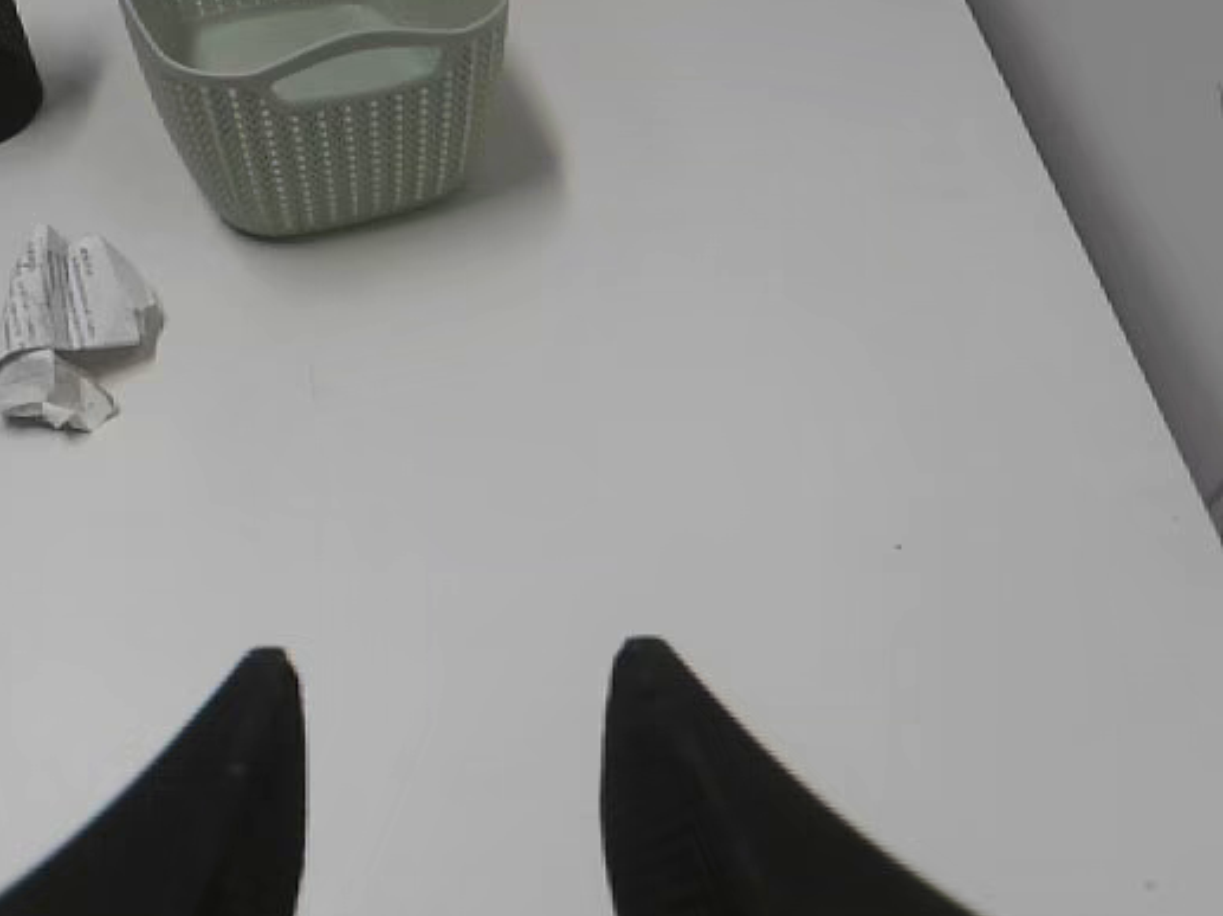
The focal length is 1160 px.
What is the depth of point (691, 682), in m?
0.110
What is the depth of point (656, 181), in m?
0.526
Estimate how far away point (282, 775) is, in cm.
10.6
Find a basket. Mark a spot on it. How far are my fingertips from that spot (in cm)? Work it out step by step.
Where the fingertips would meet: at (460, 735), depth ≈ 12.1 cm
Basket: at (320, 95), depth ≈ 47.8 cm
Forward = object depth - fingertip depth = 47.8 - 12.1 = 35.7 cm
Right of the fingertips ≈ -6.1 cm
Down from the fingertips ≈ -18.8 cm
Total distance = sqrt(forward^2 + right^2 + down^2) = sqrt(35.7^2 + (-6.1)^2 + (-18.8)^2) = 40.8 cm
